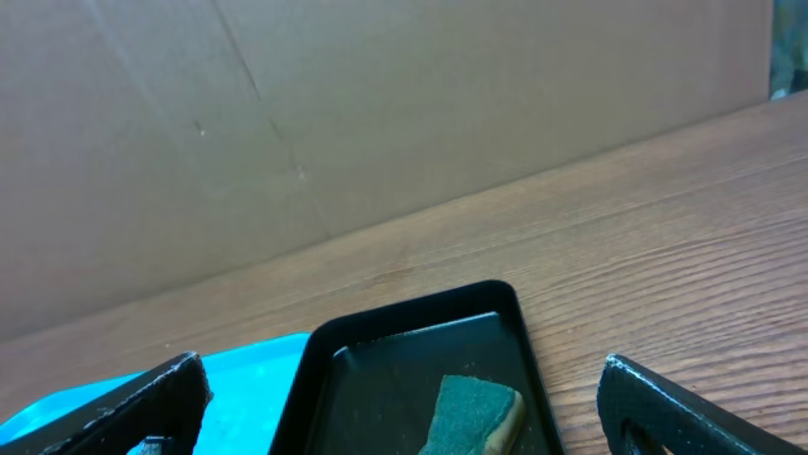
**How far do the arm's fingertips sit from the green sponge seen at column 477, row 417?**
Approx. 18.4 centimeters.

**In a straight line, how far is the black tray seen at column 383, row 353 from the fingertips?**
Approx. 28.4 centimeters.

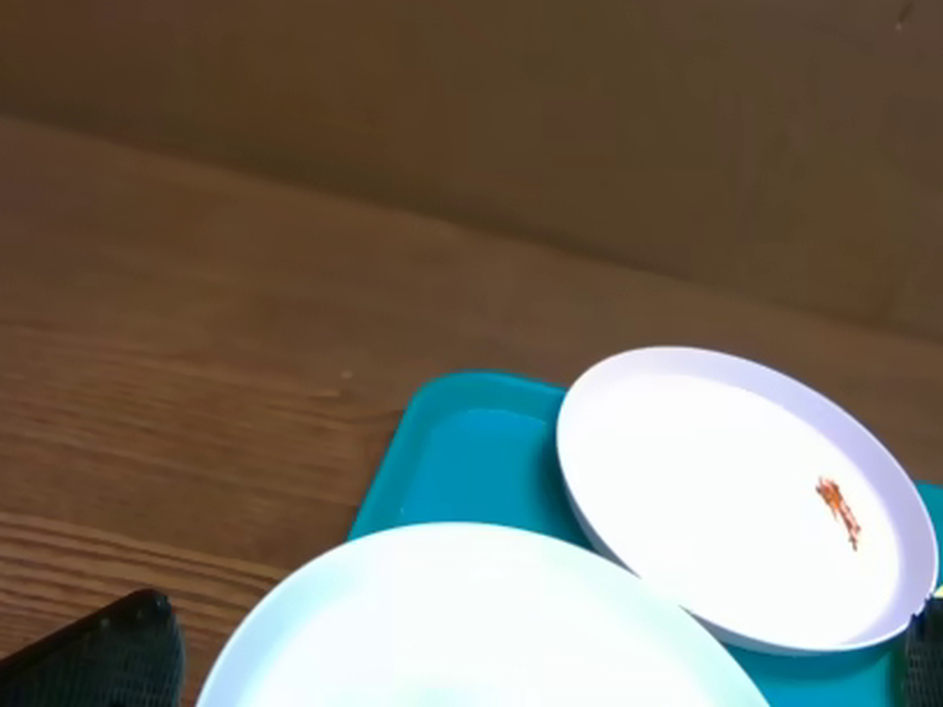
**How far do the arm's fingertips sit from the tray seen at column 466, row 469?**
Approx. 26.0 centimeters.

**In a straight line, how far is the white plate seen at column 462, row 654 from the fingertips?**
Approx. 17.9 centimeters.

